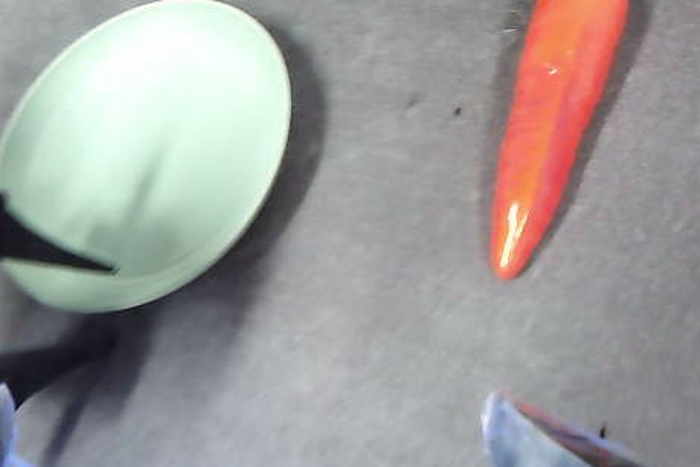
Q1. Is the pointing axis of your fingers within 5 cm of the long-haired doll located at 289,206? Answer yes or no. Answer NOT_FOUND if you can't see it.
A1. NOT_FOUND

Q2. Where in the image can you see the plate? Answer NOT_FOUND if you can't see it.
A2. 153,127

